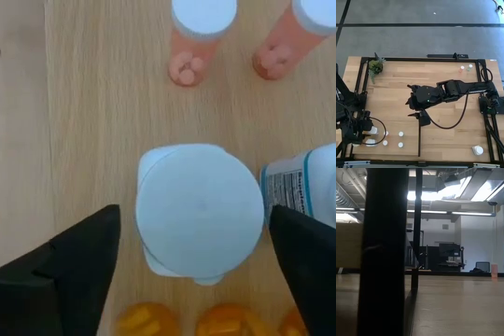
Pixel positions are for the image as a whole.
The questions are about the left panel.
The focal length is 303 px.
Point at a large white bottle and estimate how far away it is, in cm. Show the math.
Position in the image: (200, 210)
Edges: (135, 214), (263, 214)
Apparent size = 263 - 135 = 128 px
Actual size ≈ 3.7 cm
Distance from the camera = focal length × actual size / apparent size = 303 × 3.7 / 128 = 8.8 cm
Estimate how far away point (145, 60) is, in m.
0.180
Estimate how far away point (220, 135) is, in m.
0.178
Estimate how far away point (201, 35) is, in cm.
12.0
